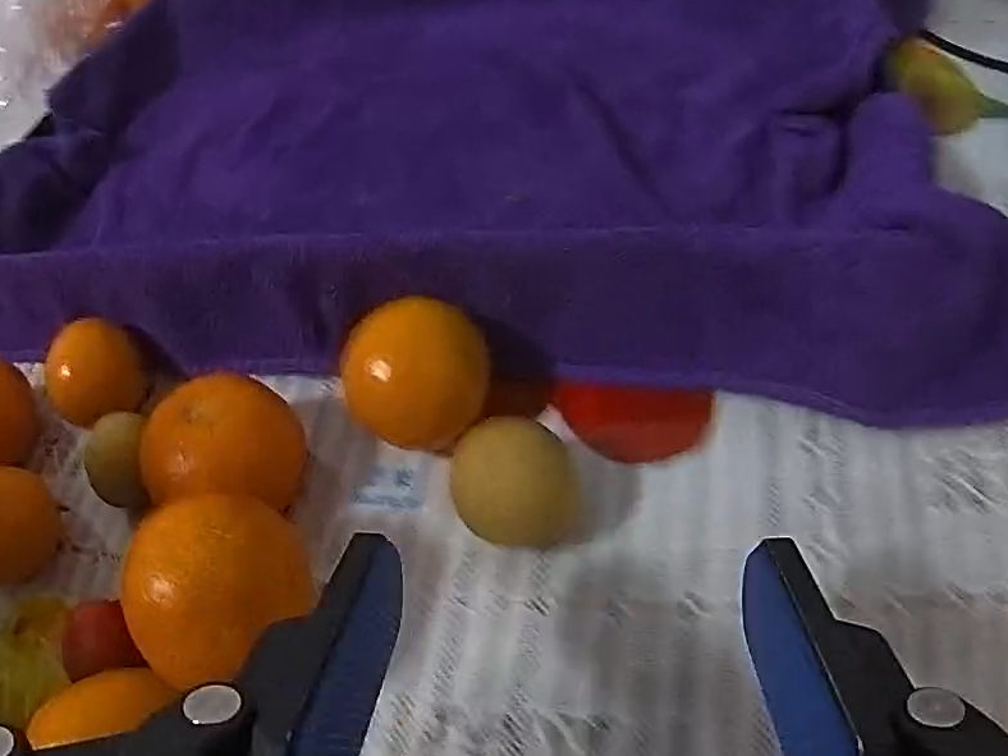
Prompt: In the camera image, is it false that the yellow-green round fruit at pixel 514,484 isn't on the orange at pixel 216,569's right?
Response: Yes

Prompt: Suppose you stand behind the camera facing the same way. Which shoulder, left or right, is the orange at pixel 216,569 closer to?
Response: Left

